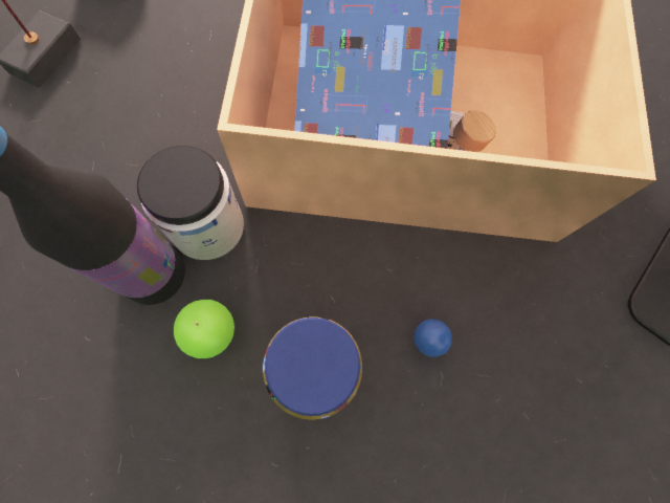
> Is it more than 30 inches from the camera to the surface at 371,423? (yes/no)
no
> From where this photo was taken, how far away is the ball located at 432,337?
approx. 18.6 inches
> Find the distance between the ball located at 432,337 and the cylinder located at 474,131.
approx. 9.7 inches
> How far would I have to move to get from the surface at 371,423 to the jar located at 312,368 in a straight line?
approx. 6.7 inches
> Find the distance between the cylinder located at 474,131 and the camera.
approx. 20.3 inches
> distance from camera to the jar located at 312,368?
approx. 13.9 inches
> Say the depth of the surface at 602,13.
approx. 19.7 inches
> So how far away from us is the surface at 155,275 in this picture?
approx. 17.6 inches
